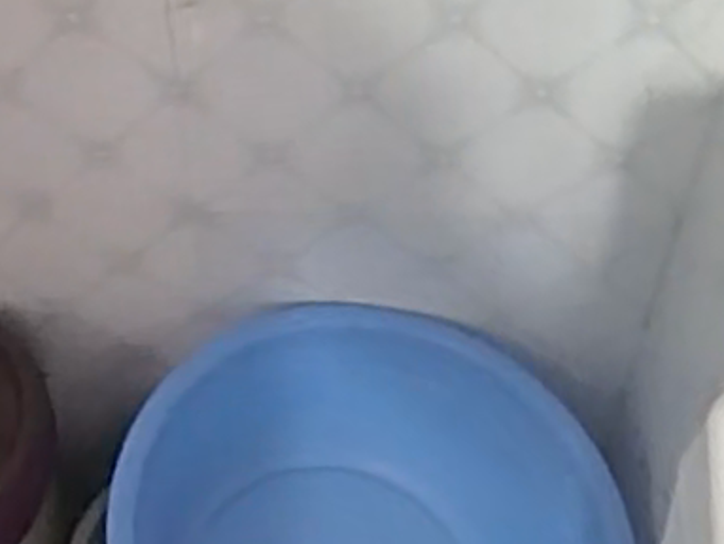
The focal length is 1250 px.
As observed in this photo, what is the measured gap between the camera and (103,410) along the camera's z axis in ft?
4.238

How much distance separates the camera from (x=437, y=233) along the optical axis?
116.9cm

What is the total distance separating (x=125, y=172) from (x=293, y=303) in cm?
21.9

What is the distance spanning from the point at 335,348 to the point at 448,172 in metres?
0.218

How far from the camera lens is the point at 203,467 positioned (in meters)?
1.197

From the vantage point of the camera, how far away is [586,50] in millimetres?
996

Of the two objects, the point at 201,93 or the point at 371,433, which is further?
the point at 371,433

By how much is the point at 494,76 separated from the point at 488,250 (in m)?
0.211

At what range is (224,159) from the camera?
1111mm

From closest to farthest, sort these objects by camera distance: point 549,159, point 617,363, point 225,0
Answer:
point 225,0 → point 549,159 → point 617,363

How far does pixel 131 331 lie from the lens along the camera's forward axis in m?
1.269

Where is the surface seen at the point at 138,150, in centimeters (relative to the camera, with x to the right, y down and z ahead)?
(-19.8, -10.8, 110.2)

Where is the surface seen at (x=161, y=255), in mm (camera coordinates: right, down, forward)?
(-194, -16, 1203)

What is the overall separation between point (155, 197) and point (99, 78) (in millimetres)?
148

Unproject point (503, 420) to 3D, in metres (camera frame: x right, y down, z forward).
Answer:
(0.139, 0.147, 1.242)

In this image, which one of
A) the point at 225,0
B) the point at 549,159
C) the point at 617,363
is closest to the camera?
the point at 225,0

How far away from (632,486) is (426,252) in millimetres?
320

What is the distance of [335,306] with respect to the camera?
4.051ft

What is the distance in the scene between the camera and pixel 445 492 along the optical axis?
1255mm

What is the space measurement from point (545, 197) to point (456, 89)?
15.2cm

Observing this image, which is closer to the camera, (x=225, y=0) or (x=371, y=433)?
(x=225, y=0)

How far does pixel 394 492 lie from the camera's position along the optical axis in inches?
49.51

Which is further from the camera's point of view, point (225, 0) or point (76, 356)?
point (76, 356)
